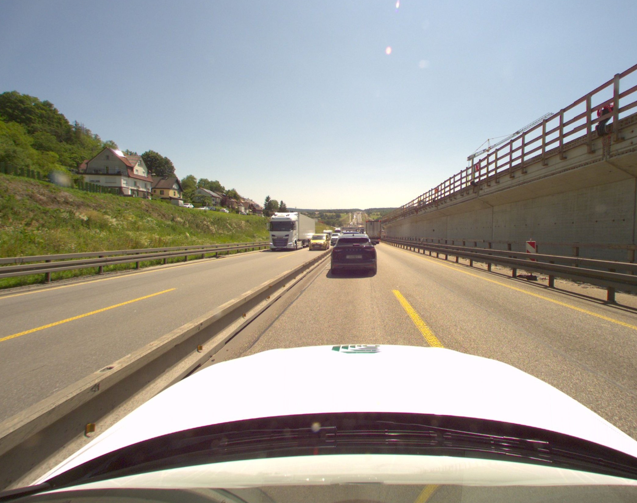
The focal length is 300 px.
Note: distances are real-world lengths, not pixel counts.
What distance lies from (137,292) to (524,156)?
16288 millimetres

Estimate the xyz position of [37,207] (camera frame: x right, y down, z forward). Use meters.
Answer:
(-17.18, -2.77, 20.37)

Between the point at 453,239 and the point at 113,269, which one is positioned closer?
the point at 113,269

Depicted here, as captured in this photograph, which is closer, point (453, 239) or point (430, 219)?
point (453, 239)

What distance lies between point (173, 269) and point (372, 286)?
10.3 metres

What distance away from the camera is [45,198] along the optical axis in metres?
21.8

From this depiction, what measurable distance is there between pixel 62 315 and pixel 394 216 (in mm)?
58446

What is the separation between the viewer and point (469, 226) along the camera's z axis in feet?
74.4

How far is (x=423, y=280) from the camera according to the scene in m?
9.44

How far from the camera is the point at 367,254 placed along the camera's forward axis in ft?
35.4

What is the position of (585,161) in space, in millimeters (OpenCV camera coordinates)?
(9607, -3177, 9352)

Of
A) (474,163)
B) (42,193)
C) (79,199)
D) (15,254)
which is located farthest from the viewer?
(79,199)

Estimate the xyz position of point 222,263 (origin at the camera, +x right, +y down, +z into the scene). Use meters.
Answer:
(-5.21, 0.62, 17.43)

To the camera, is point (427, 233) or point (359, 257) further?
point (427, 233)

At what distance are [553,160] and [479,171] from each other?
22.8 feet

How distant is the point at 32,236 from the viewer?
563 inches

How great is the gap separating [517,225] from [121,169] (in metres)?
81.8

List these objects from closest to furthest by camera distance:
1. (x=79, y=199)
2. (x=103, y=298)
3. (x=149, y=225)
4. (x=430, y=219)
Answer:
(x=103, y=298) < (x=79, y=199) < (x=149, y=225) < (x=430, y=219)

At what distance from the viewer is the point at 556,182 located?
11401 millimetres

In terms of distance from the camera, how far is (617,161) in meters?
8.29

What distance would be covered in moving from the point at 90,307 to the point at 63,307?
633mm

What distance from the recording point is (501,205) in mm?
17372

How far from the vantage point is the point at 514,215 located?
625 inches
